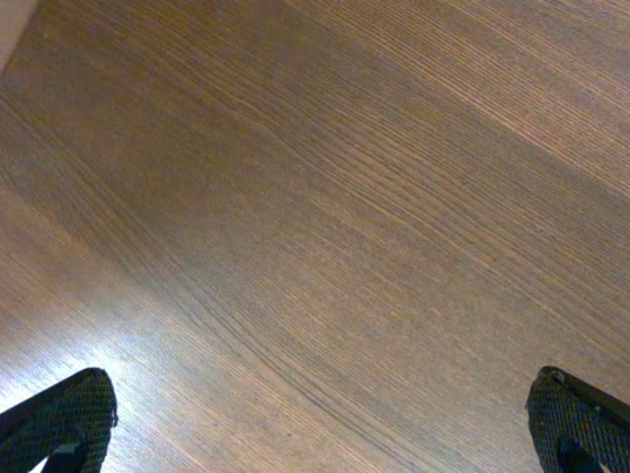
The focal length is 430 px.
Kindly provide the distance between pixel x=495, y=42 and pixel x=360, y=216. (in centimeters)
About 17.2 cm
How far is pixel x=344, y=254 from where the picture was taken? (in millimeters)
About 351 mm
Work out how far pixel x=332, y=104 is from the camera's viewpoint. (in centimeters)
About 35.6 cm
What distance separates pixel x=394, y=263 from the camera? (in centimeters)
About 34.2 cm
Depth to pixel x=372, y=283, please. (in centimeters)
About 34.6 cm
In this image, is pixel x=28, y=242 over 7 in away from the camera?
Yes
